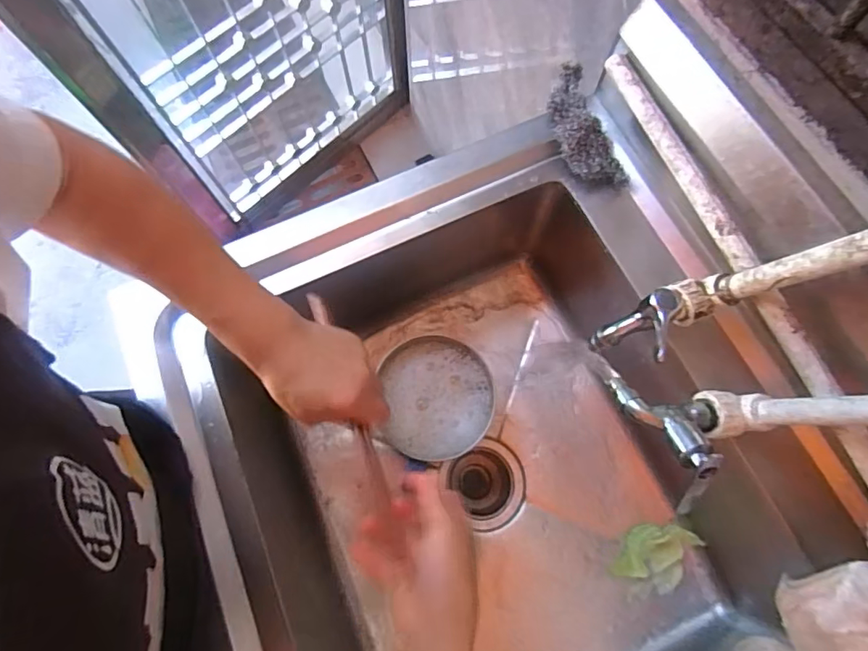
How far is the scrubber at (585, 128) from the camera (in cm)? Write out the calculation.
Opposite edges: (563, 64), (615, 189)
True size ≈ 14.5 cm
Size in the image = √((615 - 563)² + (189 - 64)²) = 135 px
Focal length ≈ 520 px
Distance = focal length · true size / size in the image = 520 · 14.5 / 135 = 55.9 cm
